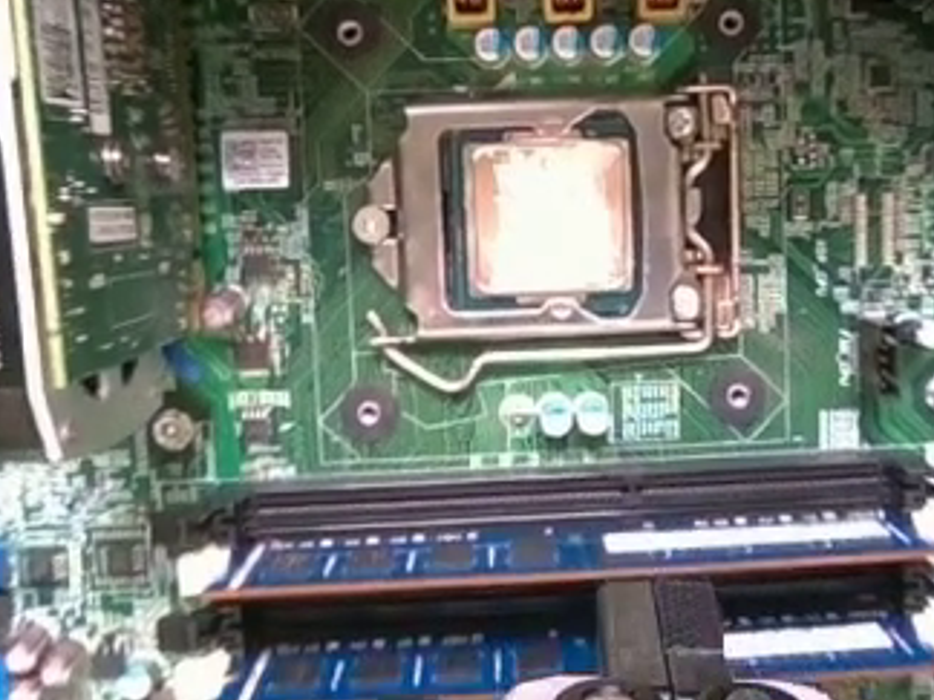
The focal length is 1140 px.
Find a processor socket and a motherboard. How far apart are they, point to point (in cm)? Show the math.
Processor socket: pixel (572, 217), depth ~ 22.3 cm
Motherboard: pixel (347, 64), depth ~ 22.2 cm
Offset in the image plane ~ 5.3 cm
Depth offset = 22.3 - 22.2 = 0.1 cm
Distance = sqrt(offset in the image plane**2 + depth offset**2) = sqrt(5.3**2 + 0.1**2) = 5.3 cm
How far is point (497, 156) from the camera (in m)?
0.221
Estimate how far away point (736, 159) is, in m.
0.225
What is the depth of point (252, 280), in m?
0.226
